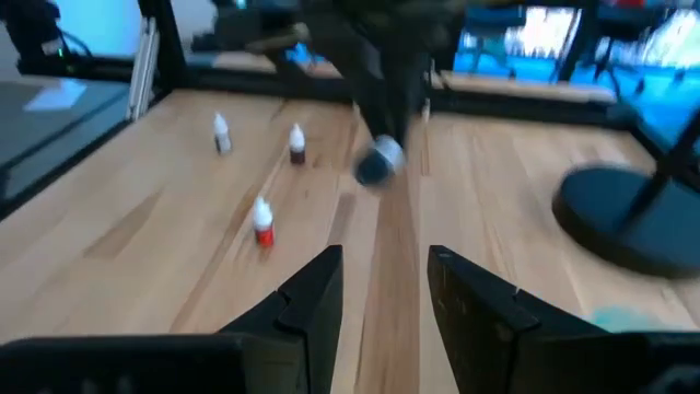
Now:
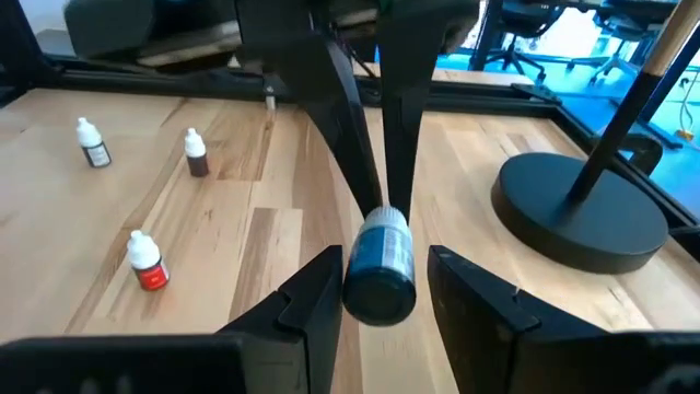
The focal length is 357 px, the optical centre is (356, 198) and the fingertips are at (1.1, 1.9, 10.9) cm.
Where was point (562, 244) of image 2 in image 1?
[619, 249]
